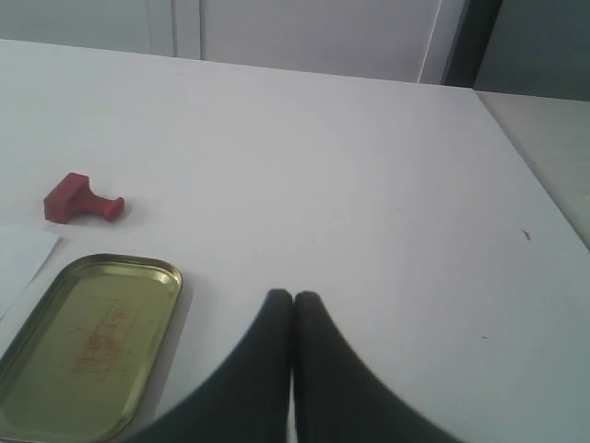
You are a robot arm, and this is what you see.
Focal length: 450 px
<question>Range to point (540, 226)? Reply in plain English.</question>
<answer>0.426 metres or so.</answer>
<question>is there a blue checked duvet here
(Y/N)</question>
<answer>N</answer>
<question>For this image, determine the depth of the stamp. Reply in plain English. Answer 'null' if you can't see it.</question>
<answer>Roughly 0.389 metres.</answer>
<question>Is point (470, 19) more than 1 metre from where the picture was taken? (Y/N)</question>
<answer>N</answer>
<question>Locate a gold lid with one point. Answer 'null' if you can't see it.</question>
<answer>(86, 343)</answer>
